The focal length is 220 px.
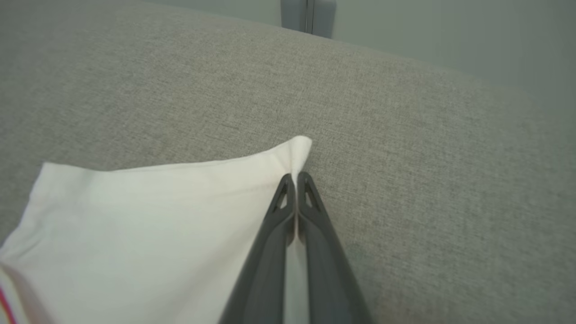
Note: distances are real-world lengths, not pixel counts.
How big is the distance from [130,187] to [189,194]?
3.2 centimetres

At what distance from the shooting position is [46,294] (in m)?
0.092

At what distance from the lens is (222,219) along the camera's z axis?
107mm

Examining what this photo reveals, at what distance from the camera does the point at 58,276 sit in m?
0.095

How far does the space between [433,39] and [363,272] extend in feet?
1.474

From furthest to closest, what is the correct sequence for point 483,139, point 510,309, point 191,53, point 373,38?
point 373,38
point 191,53
point 483,139
point 510,309

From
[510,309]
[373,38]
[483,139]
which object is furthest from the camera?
[373,38]

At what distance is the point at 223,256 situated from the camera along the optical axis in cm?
10.0

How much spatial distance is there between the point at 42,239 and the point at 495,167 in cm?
24.2

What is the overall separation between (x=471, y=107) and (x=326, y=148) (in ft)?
0.355

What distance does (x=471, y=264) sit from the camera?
3.81 inches

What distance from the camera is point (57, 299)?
0.299 feet

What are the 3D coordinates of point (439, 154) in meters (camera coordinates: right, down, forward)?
(0.085, -0.003, 0.125)

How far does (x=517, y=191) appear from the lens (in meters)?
0.114

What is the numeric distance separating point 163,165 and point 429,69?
19.4 centimetres

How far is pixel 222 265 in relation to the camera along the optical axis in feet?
0.322

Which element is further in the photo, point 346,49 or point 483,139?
point 346,49

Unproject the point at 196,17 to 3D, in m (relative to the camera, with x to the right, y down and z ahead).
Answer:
(-0.081, -0.125, 0.192)

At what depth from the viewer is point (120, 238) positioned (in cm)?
10.4

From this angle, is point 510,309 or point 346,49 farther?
point 346,49

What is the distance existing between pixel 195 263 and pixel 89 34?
21.1 cm

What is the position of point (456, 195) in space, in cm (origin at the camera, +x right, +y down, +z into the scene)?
(8.6, 1.8, 11.2)

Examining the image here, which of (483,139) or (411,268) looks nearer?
(411,268)
